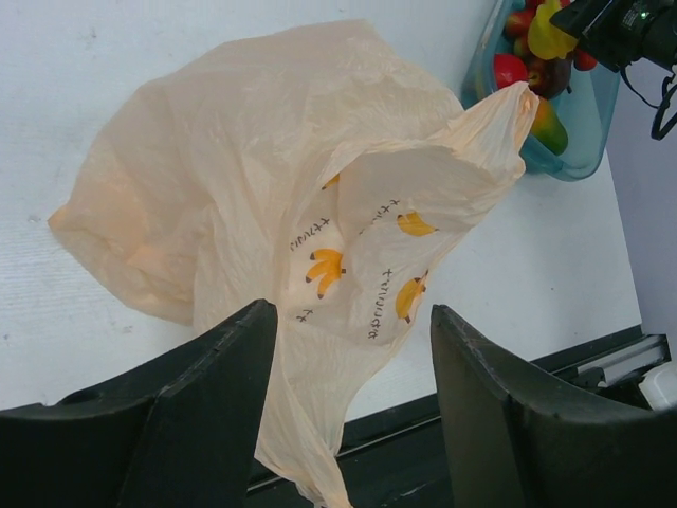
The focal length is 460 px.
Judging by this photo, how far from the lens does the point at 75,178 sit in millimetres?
418

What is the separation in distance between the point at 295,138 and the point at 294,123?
10 millimetres

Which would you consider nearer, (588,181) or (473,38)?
(473,38)

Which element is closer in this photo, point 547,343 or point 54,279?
point 54,279

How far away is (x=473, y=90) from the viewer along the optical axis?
619 mm

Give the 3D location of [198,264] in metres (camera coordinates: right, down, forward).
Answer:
(-0.098, 0.007, 0.328)

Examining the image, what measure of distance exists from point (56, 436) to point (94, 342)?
405 mm

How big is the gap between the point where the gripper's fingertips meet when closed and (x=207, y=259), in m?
0.194

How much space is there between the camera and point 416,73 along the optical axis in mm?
371

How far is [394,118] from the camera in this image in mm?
369

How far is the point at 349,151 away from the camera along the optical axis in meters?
0.331

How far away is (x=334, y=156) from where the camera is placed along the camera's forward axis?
327 mm

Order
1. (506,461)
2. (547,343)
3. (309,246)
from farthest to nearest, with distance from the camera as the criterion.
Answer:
(547,343) > (309,246) > (506,461)

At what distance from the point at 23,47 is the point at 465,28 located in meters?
0.566

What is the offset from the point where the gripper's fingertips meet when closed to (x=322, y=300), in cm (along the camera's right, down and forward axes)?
(-2.1, 3.1, 35.1)

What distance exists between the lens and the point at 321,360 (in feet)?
1.258

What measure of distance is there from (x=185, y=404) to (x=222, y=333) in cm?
3.3

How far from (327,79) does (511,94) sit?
6.73 inches

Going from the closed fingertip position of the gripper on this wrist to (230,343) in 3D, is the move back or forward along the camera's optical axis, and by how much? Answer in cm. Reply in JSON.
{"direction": "back", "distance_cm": 4.4}

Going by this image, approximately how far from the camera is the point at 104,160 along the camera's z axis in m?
0.408

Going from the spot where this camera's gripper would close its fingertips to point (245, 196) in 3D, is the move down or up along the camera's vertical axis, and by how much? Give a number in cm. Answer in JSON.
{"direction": "up", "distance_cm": 5.7}

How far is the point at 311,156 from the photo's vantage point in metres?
0.334

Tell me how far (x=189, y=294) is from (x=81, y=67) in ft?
0.765

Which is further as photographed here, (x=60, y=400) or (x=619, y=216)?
(x=619, y=216)

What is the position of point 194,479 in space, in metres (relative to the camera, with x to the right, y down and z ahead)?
(-0.026, 0.041, 0.084)

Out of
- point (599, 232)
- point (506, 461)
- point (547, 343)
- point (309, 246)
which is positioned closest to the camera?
point (506, 461)

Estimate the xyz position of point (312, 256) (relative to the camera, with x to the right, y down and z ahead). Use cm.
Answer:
(-2.8, 0.3, 50.8)
